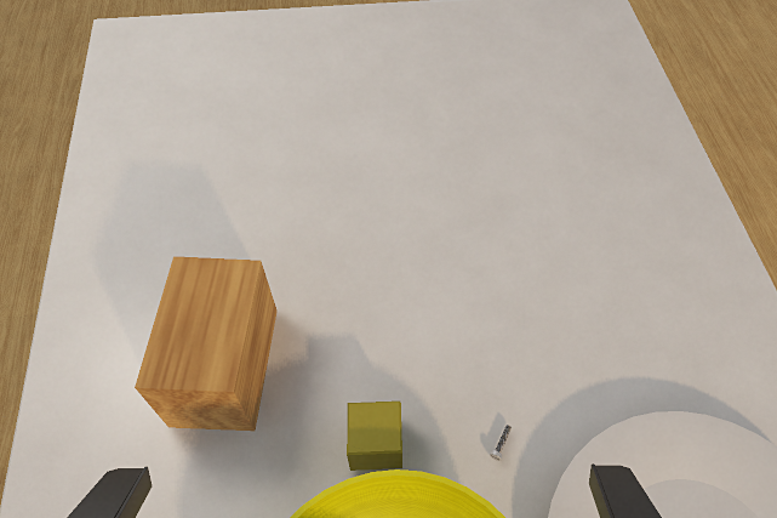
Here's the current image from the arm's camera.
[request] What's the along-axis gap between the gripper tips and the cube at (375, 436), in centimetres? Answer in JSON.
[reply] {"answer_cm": 19.7}
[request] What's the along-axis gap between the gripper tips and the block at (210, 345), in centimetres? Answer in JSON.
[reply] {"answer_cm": 21.5}
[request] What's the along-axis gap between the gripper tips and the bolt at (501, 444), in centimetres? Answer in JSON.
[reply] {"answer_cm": 21.5}
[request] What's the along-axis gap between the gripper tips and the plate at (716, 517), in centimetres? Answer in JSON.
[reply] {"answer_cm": 18.3}
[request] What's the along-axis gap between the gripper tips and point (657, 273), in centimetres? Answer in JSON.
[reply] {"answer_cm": 32.9}
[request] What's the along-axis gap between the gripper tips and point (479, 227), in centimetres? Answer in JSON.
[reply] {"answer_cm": 36.0}
